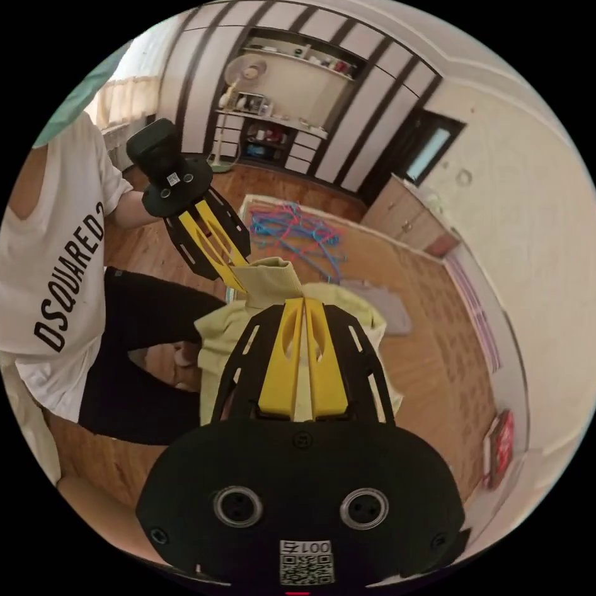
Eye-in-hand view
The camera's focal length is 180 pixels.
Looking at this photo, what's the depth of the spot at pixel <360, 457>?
Roughly 3.7cm.
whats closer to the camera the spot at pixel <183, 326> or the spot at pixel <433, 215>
The spot at pixel <183, 326>.
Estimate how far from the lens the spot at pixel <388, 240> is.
Roughly 130.1cm.
